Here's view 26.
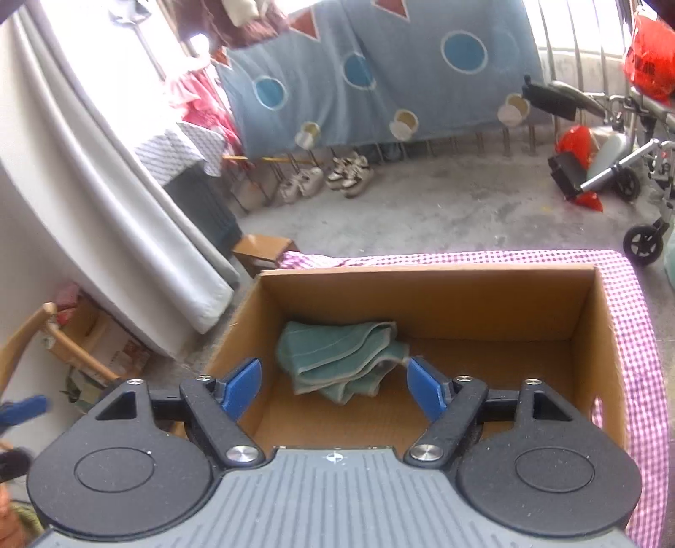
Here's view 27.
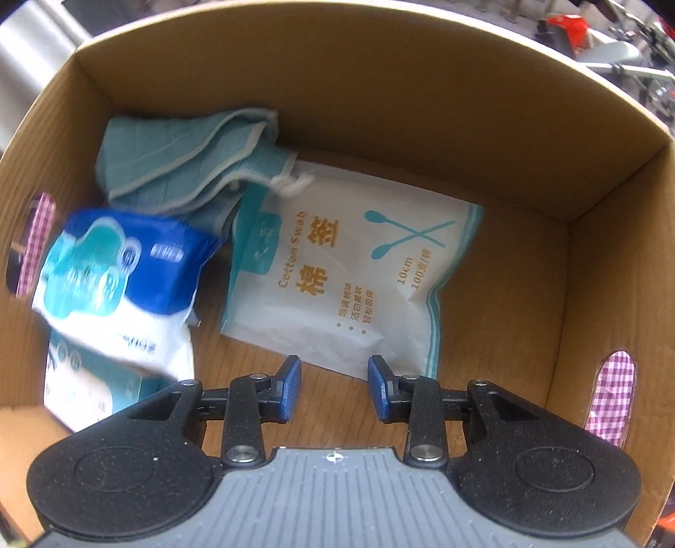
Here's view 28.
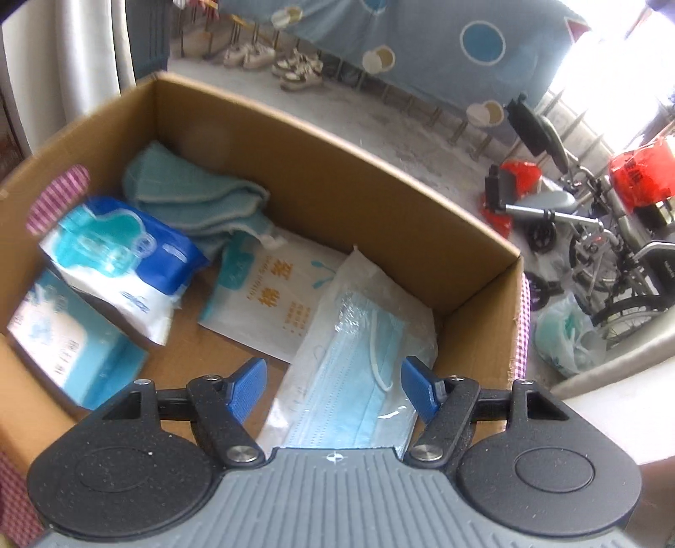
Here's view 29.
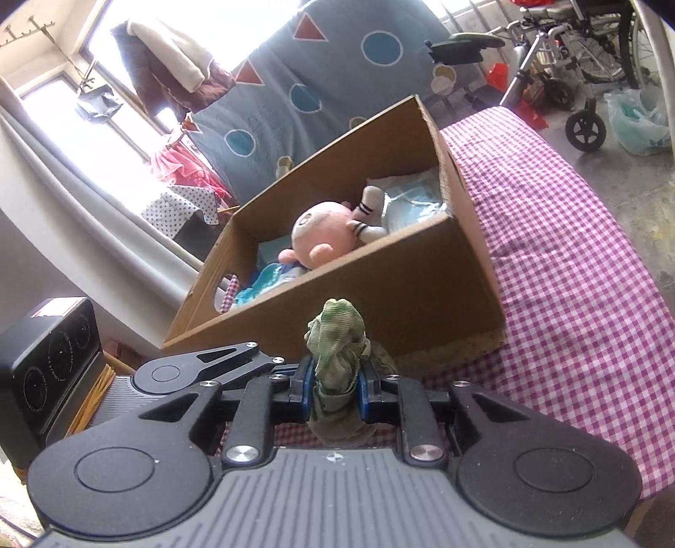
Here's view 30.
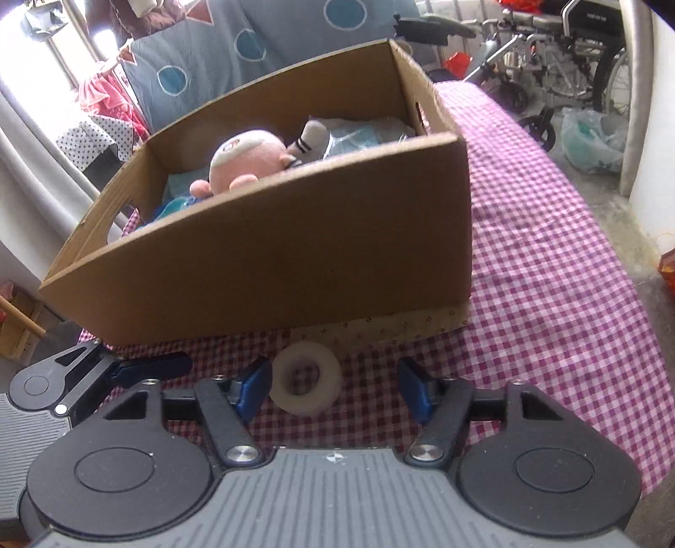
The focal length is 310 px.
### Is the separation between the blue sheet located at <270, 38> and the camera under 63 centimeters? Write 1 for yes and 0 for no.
0

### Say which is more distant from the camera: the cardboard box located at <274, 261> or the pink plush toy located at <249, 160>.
the pink plush toy

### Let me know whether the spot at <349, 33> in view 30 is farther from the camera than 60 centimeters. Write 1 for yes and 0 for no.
1

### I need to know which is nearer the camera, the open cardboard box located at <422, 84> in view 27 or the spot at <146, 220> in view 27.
the open cardboard box located at <422, 84> in view 27

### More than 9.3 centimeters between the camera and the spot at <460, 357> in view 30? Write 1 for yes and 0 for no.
1

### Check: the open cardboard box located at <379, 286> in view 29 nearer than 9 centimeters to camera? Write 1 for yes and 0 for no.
0

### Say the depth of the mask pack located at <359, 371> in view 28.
23.2 centimeters

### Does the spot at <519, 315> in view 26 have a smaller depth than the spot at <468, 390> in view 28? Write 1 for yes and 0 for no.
0

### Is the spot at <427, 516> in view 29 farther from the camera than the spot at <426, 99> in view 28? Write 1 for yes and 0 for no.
0

